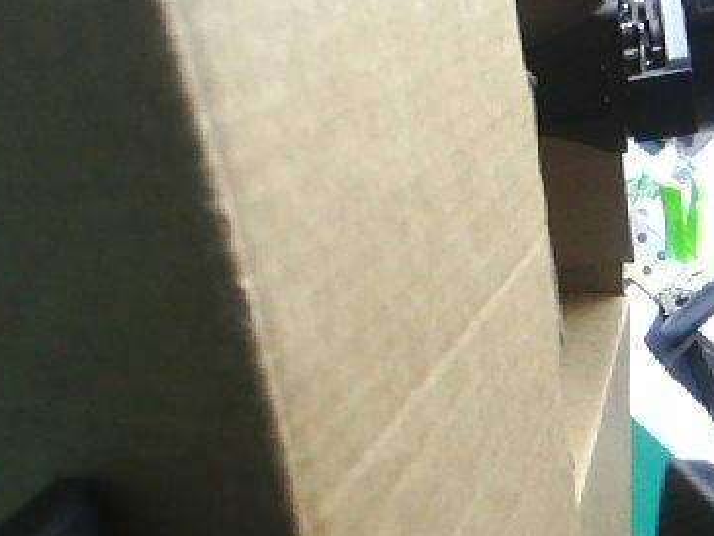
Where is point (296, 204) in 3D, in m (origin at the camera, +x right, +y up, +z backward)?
(-0.007, 0.007, -0.111)

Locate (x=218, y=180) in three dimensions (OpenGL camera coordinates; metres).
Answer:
(-0.014, 0.009, -0.098)

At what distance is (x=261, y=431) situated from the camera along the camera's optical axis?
10.5 cm

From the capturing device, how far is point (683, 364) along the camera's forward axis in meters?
1.083

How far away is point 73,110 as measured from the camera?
0.101 m

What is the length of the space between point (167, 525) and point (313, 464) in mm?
20

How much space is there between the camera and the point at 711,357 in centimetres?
110.4

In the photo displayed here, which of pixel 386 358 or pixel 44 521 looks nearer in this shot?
pixel 44 521

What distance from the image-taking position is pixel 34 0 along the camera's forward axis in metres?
0.099

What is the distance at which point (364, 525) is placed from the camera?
12.1 cm

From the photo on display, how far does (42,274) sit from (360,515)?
48 mm

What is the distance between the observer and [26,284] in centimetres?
11.2

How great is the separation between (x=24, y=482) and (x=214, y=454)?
3.1 centimetres

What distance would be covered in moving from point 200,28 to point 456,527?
91mm

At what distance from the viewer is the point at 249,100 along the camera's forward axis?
103mm
